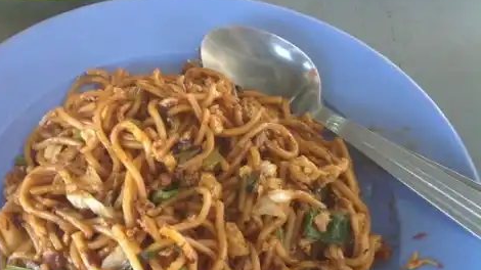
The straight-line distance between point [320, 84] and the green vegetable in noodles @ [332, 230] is 70 mm.
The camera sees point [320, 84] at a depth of 461 mm.
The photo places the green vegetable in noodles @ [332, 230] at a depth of 424 mm.
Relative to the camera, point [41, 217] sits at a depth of 424 mm.
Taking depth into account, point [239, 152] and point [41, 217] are 89 mm apart.
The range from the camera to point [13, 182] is 439 mm.
